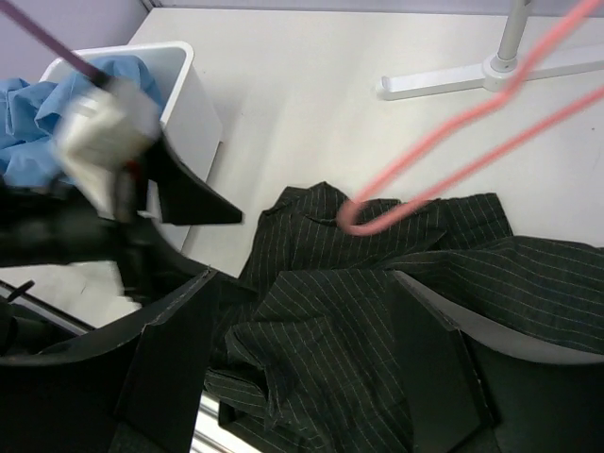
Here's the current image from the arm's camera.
what is distance of the spot at [223, 242] to the camera
56.7cm
Where along the depth axis is the spot at [536, 214], counting from the camera?
46.5cm
If you measured straight from the spot at [223, 242] to the spot at [193, 289] with a ruler, what would you get?
45.7cm
Which of these is closer to the viewer: the spot at [360, 308] or the spot at [193, 289]?
the spot at [193, 289]
Between the spot at [568, 243] and the spot at [252, 208], which is nearer the lens?
the spot at [568, 243]
Please report the distance between the lens and the spot at [552, 174].
48.1cm
how far away is the spot at [568, 243] from the spot at [536, 214]
11.1cm
